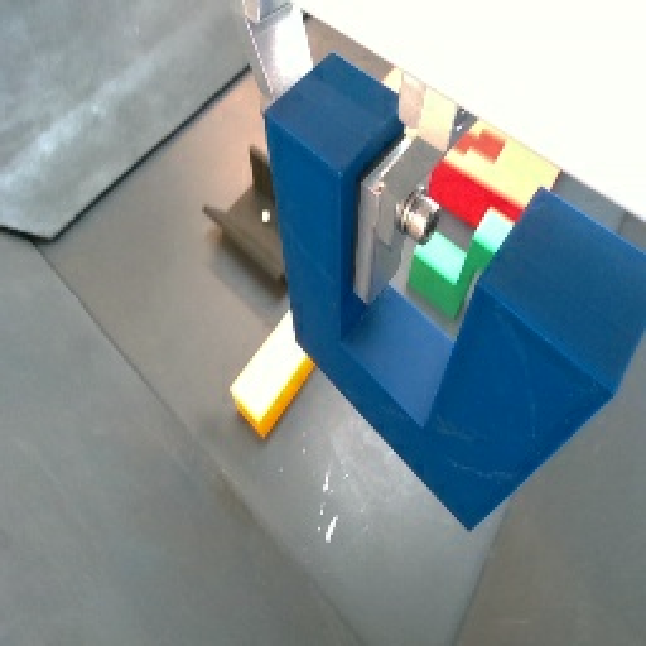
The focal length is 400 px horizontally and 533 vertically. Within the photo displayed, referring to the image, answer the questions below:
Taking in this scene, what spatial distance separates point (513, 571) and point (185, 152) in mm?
528

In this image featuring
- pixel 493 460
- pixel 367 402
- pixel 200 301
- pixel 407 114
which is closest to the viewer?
pixel 407 114

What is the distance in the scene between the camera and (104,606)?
238 mm

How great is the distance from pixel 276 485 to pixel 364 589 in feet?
0.333

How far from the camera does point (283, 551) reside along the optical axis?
1.097 feet

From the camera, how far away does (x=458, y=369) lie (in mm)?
108

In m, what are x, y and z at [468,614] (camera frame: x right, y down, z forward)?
(0.122, 0.175, 0.312)

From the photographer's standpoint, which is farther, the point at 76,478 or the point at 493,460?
the point at 76,478

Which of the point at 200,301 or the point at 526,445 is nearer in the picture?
the point at 526,445

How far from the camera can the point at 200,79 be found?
1.903 ft

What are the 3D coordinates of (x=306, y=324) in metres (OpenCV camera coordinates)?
(-0.004, 0.001, 0.170)

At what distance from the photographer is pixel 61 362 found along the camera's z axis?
36.3cm

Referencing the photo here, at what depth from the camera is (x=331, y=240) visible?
4.74 inches

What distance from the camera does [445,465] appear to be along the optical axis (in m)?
0.145

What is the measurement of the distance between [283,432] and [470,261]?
0.217 m

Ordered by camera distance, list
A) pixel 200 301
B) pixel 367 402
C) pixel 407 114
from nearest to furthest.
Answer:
pixel 407 114 < pixel 367 402 < pixel 200 301

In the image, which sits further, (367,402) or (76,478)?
(76,478)

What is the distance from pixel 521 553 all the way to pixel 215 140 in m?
0.516

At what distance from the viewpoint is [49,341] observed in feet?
1.229

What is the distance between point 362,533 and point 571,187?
1.414ft

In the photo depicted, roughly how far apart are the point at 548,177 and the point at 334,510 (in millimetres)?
360

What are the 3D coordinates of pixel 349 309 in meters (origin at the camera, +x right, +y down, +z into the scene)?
(0.012, -0.004, 0.146)

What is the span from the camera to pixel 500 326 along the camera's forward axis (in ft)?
0.290
